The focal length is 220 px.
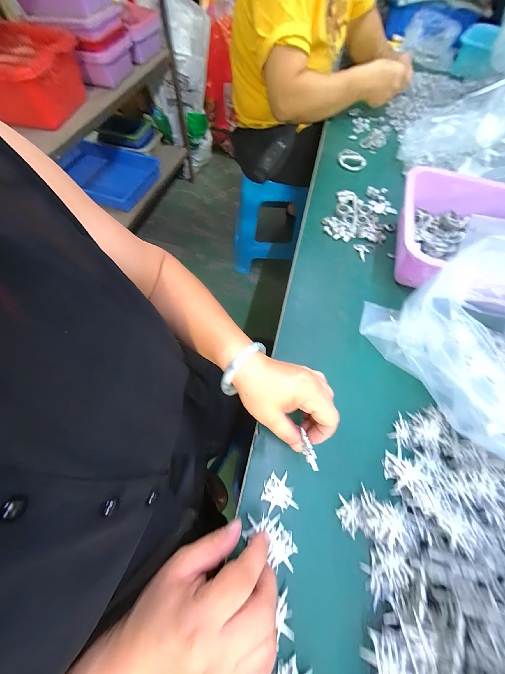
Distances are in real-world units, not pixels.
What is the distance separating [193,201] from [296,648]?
185.2 cm

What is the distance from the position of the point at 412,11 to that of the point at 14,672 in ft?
4.851

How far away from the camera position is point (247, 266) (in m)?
1.213

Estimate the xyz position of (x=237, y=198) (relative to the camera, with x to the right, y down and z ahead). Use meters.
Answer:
(-0.094, -0.885, 1.440)

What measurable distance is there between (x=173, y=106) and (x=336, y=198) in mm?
1361

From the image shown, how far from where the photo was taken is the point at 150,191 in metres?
1.348

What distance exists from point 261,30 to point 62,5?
0.833 m

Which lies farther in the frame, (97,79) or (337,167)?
(97,79)

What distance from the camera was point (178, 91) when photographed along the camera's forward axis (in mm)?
1145

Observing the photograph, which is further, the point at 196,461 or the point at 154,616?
the point at 196,461

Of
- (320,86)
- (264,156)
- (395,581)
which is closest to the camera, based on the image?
(395,581)

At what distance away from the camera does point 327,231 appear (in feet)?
1.345

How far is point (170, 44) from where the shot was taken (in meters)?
1.009

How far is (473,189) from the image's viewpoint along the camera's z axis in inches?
14.57

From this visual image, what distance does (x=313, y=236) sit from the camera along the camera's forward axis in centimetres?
41.5

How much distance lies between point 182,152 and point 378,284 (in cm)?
159.4

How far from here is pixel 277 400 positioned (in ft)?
0.693

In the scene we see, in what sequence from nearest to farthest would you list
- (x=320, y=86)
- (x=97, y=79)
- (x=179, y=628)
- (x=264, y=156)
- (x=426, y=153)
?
(x=179, y=628) → (x=426, y=153) → (x=320, y=86) → (x=264, y=156) → (x=97, y=79)

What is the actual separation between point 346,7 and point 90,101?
1.002 m

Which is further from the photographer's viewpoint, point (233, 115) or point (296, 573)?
point (233, 115)

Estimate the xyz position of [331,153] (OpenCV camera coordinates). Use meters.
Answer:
(0.177, -0.411, 0.504)

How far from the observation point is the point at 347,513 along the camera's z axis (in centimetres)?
23.6

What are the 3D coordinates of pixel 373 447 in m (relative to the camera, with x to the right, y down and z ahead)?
(0.148, 0.135, 0.274)
